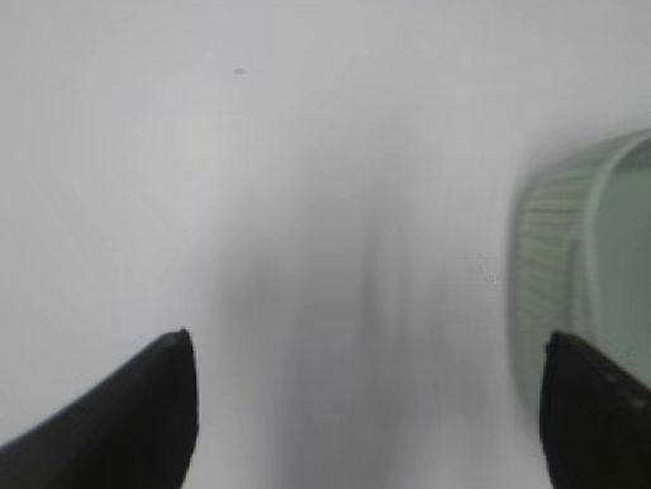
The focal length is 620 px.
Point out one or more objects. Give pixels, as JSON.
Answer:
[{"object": "basket", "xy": [583, 246]}]

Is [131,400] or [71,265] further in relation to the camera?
[71,265]

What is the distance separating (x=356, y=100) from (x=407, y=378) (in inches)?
5.04

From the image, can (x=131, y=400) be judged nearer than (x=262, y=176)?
Yes

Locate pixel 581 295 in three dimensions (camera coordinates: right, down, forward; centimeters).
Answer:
(11.9, 2.4, 28.6)

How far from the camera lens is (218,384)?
283 millimetres

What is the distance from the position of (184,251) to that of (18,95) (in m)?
0.093

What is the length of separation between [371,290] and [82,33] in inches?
6.50

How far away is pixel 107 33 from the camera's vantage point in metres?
0.264

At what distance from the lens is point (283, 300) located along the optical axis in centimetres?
28.0

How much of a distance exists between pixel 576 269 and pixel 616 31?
0.111m

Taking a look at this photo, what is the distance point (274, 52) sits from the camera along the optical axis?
26.9 centimetres

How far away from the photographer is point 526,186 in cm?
28.1

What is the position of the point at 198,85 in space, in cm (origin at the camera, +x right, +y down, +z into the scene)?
(-5.5, -6.8, 26.8)

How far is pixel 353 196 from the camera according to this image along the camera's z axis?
0.911ft

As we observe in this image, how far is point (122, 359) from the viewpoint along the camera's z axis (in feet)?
0.917

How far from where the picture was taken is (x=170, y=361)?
0.351 ft
